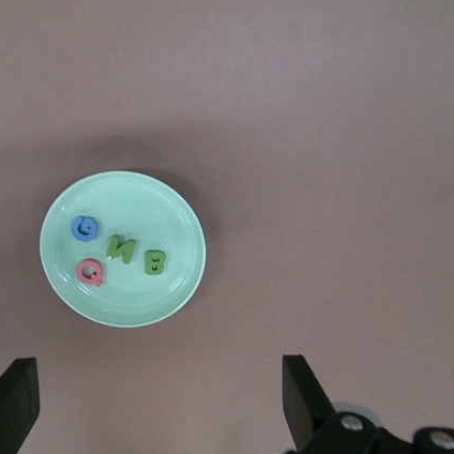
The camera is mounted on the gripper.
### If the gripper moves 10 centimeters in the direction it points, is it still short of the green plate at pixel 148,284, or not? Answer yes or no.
Yes.

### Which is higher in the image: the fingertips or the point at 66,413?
The fingertips.

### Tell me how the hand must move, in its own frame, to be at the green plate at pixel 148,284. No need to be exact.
Left by 0.04 meters, then down by 0.08 meters, then forward by 0.36 meters.

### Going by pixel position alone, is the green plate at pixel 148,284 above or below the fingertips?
Above.

